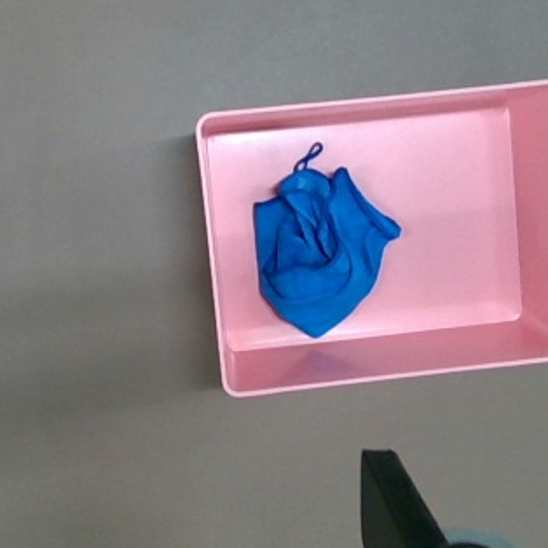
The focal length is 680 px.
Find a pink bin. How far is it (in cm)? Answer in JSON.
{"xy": [479, 287], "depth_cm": 66.7}
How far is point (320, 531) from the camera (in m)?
0.686
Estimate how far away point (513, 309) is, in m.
0.671
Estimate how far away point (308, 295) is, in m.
0.634
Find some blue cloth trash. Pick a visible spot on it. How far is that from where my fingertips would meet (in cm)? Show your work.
Where the fingertips would meet: at (162, 465), depth ≈ 16.4 cm
Blue cloth trash: at (325, 238), depth ≈ 62.9 cm
Forward = object depth − fingertip depth = 62.9 − 16.4 = 46.5 cm
Right of the fingertips ≈ 12.1 cm
Down from the fingertips ≈ -4.2 cm
Total distance = √(forward² + right² + down²) = √(46.5² + 12.1² + (-4.2)²) = 48.2 cm
